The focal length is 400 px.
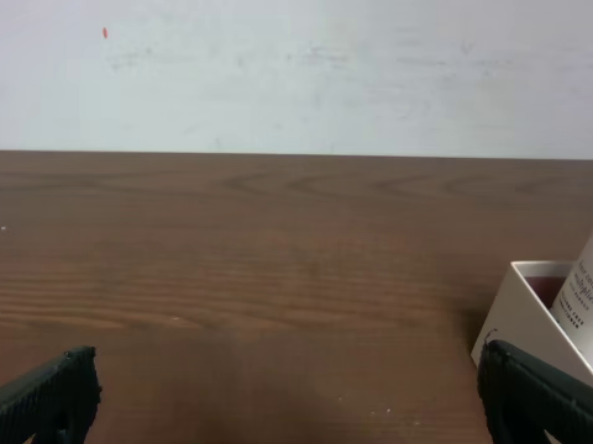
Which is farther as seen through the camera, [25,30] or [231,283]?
[25,30]

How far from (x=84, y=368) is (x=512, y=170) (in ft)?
2.10

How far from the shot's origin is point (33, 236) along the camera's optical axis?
0.41 metres

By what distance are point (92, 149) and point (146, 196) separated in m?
0.18

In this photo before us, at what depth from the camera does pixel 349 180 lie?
551 mm

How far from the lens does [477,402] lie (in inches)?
3.38

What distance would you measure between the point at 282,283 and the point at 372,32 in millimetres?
360

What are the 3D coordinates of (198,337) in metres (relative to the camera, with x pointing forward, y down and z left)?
(0.310, 0.090, 0.077)

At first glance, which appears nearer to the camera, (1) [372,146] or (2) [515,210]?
(2) [515,210]

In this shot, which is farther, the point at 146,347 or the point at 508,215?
the point at 508,215

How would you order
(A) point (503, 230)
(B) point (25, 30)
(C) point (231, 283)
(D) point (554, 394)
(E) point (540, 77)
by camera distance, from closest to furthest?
(D) point (554, 394) < (C) point (231, 283) < (A) point (503, 230) < (B) point (25, 30) < (E) point (540, 77)

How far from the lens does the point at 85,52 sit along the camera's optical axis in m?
0.52

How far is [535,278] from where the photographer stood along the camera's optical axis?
0.26 m

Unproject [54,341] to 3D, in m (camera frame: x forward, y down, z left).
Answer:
(0.298, 0.091, 0.185)

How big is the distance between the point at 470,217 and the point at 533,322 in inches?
10.43

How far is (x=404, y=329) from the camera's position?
0.33 m

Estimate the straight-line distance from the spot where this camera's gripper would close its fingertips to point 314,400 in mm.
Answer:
197

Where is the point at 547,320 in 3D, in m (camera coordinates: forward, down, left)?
(0.224, 0.054, -0.138)

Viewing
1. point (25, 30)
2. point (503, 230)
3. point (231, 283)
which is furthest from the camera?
point (25, 30)

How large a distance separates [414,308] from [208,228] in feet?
0.75

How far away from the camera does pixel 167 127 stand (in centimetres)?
58.1

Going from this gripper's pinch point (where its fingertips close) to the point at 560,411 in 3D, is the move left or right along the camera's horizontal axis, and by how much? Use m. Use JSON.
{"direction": "right", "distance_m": 0.047}

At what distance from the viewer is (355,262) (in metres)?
0.40

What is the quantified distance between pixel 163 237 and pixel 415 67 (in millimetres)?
403

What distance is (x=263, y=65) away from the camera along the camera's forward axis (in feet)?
1.78

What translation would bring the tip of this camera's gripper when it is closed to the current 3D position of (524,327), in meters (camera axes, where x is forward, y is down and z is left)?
(0.150, 0.030, -0.142)

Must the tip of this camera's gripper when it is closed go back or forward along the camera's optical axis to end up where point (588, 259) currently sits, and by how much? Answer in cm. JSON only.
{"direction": "forward", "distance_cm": 12.0}
